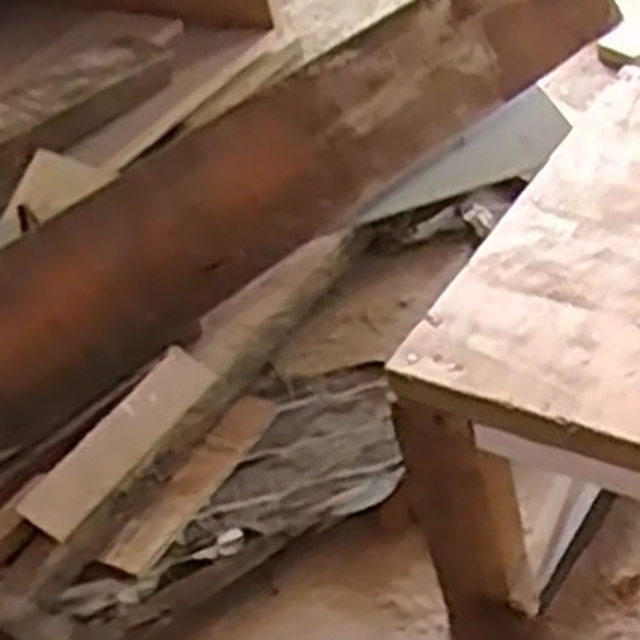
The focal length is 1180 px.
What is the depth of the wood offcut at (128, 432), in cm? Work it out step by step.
Opposite edges: (200, 361), (36, 527)
Physical size ≈ 16.5 cm
Apparent size = √((200 - 36)² + (527 - 361)²) = 233 px
Distance from the camera = focal length × physical size / apparent size = 1180 × 16.5 / 233 = 83.6 cm
